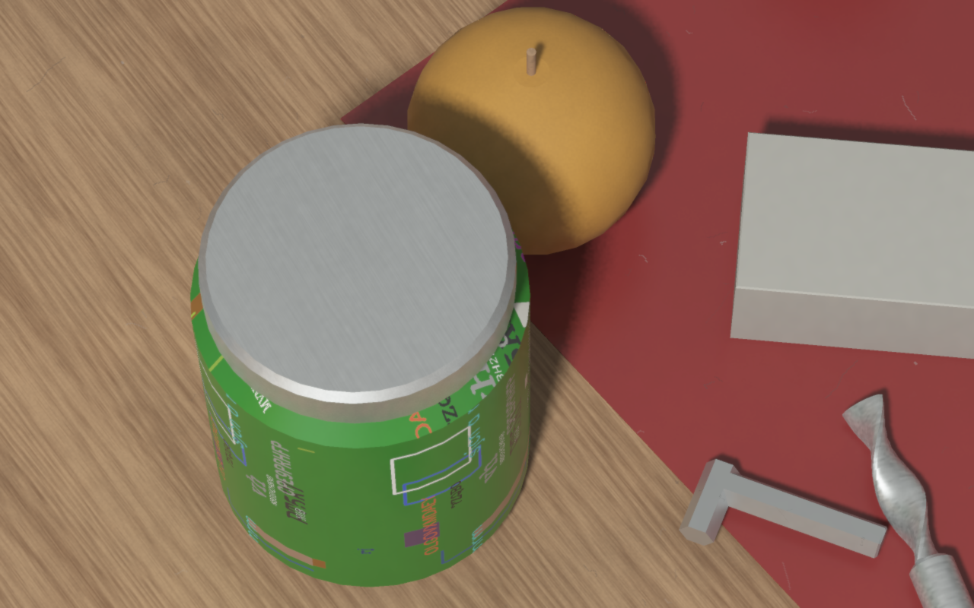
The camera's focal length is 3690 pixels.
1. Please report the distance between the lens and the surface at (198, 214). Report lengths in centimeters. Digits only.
103.7
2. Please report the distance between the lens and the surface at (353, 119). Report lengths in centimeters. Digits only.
105.0
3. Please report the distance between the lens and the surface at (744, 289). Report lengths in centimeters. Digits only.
99.0
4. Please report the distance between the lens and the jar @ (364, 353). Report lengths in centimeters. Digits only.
89.0
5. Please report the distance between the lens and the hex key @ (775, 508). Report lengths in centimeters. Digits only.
98.3
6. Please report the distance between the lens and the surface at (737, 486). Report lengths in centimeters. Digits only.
98.6
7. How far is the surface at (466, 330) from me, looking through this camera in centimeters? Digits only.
89.3
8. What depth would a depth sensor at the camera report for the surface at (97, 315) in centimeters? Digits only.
102.2
